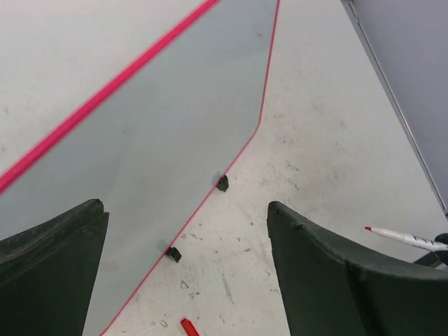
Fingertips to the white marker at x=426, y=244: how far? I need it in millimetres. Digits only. 271
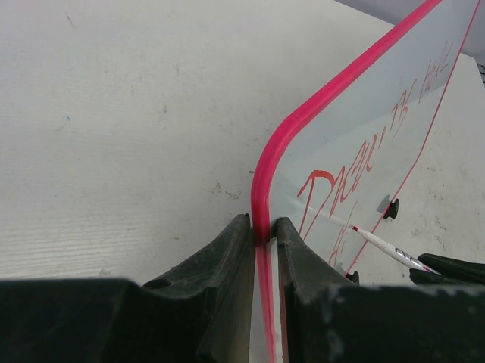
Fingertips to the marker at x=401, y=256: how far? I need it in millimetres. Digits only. 198
